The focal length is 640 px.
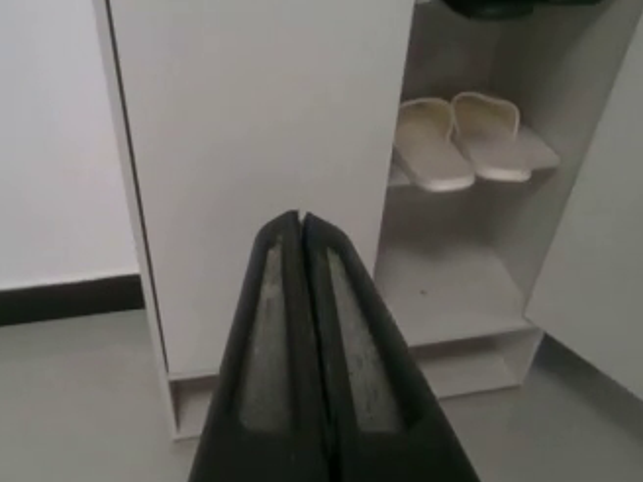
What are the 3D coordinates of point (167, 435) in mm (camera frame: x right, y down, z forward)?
(-219, 277, 882)

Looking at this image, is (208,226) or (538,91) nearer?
(208,226)

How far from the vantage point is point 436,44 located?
0.921m

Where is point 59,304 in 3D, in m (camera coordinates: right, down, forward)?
(-0.427, 0.104, 1.003)

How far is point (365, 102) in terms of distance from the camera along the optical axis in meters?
0.600

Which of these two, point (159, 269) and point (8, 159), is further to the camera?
point (8, 159)

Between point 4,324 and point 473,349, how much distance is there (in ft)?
2.469

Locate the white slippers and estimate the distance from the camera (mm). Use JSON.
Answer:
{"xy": [469, 136], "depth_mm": 823}

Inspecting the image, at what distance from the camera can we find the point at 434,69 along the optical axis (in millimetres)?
941

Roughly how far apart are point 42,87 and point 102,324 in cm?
40.2

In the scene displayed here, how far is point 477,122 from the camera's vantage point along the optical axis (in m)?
0.842

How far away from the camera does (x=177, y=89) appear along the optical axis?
1.745 feet

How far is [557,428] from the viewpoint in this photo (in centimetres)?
95.3

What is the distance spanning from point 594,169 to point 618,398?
0.428m

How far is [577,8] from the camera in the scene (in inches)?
30.00

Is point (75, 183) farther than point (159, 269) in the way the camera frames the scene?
Yes

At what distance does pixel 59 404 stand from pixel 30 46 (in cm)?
50.5

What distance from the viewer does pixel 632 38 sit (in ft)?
2.226
